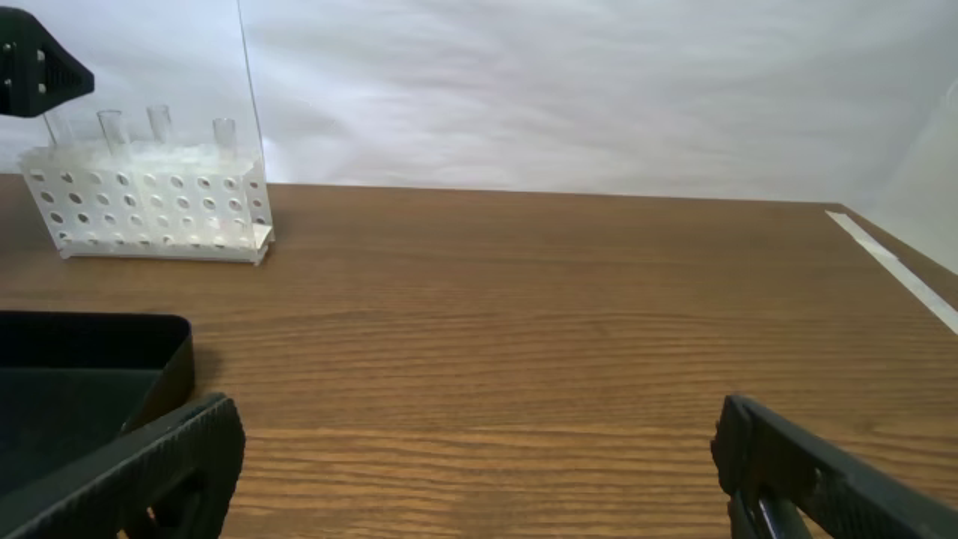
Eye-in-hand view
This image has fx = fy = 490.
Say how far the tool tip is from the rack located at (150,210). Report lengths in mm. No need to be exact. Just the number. 444
